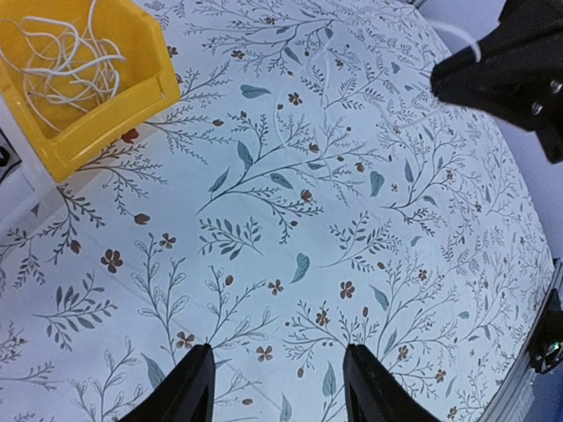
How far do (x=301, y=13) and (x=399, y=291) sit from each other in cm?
38.3

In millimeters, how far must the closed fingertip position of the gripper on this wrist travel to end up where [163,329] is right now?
136

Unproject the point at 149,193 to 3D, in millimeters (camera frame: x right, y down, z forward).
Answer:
(-102, -10, 221)

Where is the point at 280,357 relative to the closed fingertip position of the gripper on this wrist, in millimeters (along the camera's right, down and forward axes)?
(1, 68, 125)

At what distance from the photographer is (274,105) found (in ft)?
0.96

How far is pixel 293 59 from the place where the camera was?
0.33 meters

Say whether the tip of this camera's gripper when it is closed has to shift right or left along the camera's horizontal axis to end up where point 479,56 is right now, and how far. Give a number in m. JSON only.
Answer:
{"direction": "right", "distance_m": 0.094}

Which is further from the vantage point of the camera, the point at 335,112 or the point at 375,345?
the point at 335,112

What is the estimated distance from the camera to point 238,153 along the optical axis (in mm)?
261

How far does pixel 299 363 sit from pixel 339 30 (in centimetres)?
43.1

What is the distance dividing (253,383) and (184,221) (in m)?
0.14

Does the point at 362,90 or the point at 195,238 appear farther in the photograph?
the point at 362,90

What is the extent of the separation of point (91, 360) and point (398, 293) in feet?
0.92

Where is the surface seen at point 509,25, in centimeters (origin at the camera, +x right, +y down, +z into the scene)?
(11.3, -8.8, 9.7)

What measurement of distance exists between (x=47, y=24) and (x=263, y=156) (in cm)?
26.1

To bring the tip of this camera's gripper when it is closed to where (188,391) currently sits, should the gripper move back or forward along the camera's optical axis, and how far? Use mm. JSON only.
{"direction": "back", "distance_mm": 24}

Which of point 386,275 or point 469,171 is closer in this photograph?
point 386,275

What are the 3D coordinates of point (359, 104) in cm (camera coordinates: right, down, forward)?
(9.8, -12.5, 34.3)

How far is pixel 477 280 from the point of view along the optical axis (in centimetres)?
33.6

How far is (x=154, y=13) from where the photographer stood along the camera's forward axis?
27.7 centimetres

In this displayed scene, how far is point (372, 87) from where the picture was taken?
366 millimetres

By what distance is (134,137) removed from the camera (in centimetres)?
22.9

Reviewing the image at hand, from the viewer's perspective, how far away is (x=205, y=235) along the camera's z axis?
22.9 centimetres

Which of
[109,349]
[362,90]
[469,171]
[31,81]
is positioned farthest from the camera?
[469,171]

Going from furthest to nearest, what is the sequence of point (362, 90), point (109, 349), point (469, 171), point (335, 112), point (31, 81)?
point (469, 171) > point (362, 90) > point (335, 112) > point (31, 81) > point (109, 349)

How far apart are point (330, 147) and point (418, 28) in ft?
1.47

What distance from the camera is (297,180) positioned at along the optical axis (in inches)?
10.83
